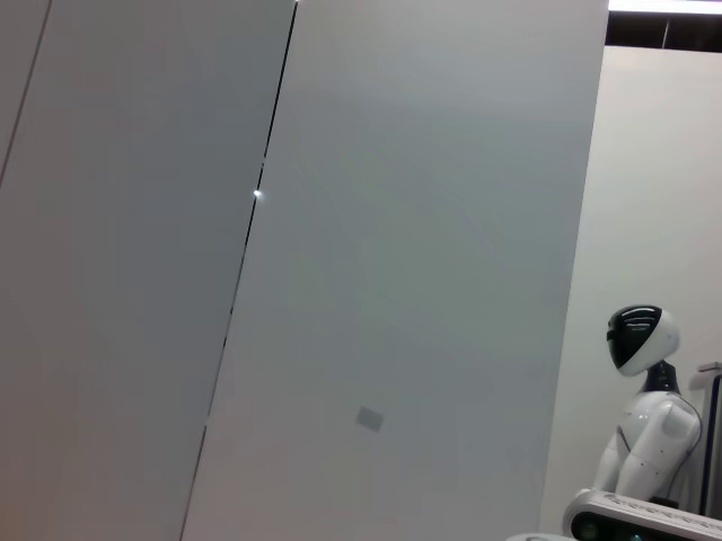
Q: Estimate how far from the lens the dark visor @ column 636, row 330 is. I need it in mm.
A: I'd say 1974 mm.
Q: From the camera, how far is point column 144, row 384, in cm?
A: Looks like 69.1 cm.
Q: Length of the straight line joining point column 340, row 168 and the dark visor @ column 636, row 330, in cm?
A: 141.2 cm or so.
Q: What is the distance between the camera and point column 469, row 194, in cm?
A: Looks like 83.2 cm.
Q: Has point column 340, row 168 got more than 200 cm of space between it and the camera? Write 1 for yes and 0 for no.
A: 0
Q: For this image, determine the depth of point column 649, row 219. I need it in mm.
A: Its depth is about 2680 mm.
